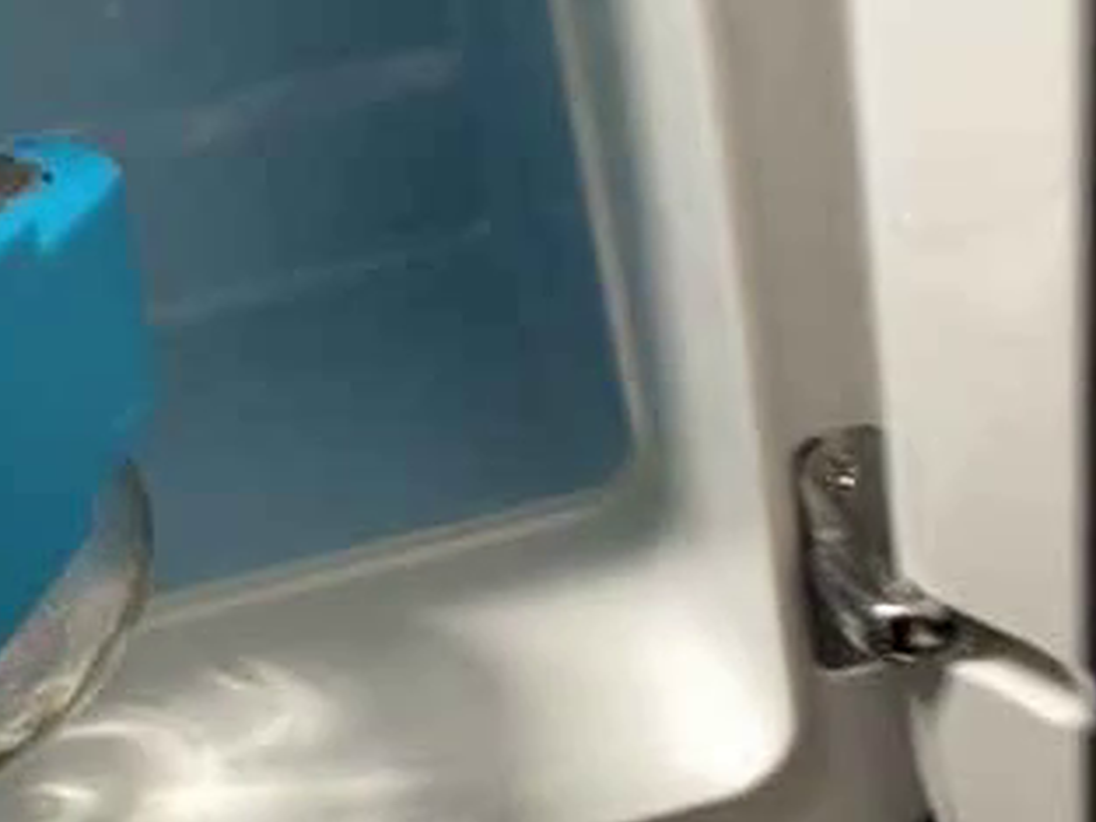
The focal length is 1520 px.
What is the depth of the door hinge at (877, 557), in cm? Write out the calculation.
Real size ≈ 2.8 cm
Edge pixels: (857, 430), (894, 661)
Apparent size = √((894 − 857)² + (661 − 430)²) = 234 px
Distance from the camera = focal length × real size / apparent size = 1520 × 2.8 / 234 = 18.2 cm
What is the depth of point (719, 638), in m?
0.225
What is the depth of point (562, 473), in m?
0.277
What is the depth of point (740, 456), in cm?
19.0
